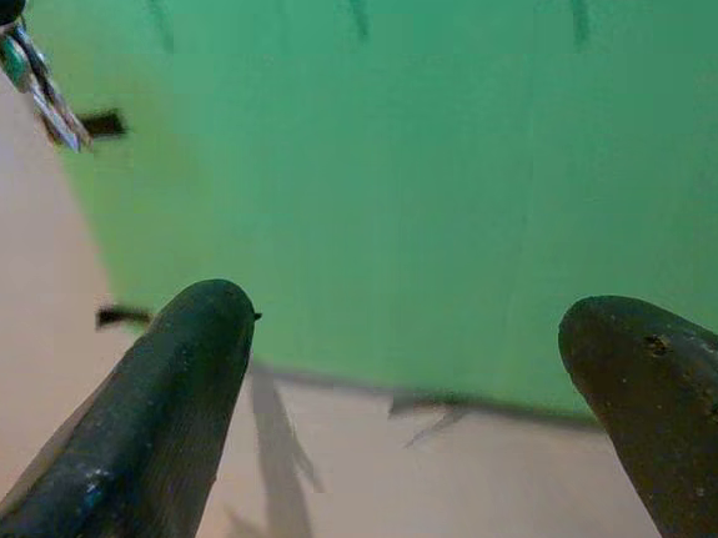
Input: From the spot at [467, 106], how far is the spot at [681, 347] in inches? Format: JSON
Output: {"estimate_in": 6.9}
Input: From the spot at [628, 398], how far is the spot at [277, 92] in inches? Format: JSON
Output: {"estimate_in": 8.4}
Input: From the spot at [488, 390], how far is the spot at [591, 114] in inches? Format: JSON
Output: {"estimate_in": 7.1}
